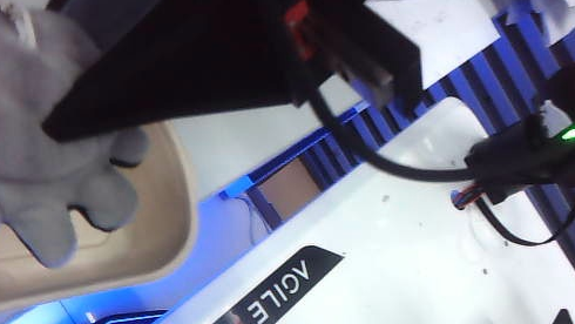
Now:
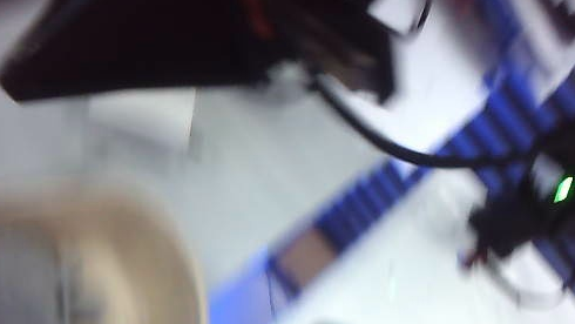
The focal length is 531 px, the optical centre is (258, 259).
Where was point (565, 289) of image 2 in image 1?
[552, 239]
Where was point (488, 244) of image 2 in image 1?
[482, 186]
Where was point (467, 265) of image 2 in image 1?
[460, 202]
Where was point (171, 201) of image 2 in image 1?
hidden
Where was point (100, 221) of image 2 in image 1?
hidden
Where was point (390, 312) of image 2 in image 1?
[380, 239]
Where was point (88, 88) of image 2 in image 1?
moved
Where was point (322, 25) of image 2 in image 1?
moved
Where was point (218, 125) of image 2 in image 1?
hidden
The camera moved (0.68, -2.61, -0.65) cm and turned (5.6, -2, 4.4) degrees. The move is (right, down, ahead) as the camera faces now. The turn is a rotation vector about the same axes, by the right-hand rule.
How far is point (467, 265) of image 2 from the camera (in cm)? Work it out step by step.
In image 1: (460, 202)
Lens distortion: small
Without the rotation = (460, 202) rotated by (-5.6, 2, -4.4) degrees = (477, 238)
Parallax in y = 238 − 265 = -27 px
Pixels from centre = 238 − 259 = -21 px
Depth = (focal length × move down − pixels from centre × move ahead) ÷ parallax = (531 × (-2.61) − (-21) × (-0.65)) ÷ (-27) = (-1385.91 − 13.65) ÷ (-27) = -1399.56 ÷ (-27) = 51.8 cm
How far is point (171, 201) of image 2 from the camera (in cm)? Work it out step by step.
In image 1: hidden, so can't triangulate
Depth ≈ 38.1 cm
